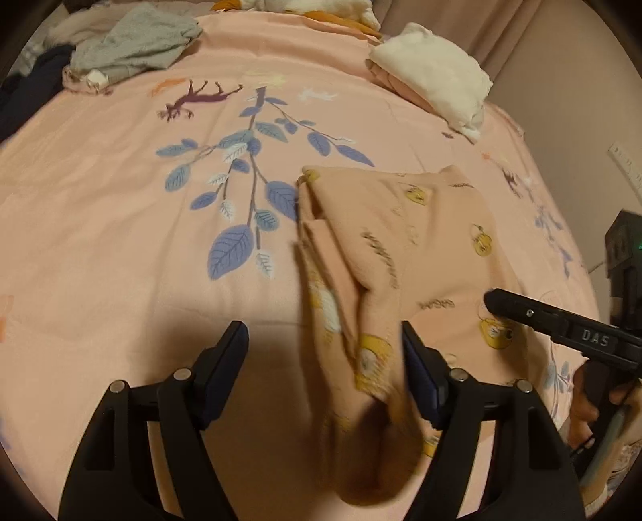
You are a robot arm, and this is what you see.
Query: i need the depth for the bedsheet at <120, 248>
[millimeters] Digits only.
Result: 107
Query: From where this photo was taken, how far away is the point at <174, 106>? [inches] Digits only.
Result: 7.7
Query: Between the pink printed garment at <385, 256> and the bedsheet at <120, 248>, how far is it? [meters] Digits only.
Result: 0.147
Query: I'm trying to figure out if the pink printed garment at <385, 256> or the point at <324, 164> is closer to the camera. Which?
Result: pink printed garment at <385, 256>
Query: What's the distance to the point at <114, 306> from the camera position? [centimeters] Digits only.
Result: 9.1
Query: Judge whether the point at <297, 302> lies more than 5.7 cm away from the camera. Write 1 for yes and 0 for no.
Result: 1
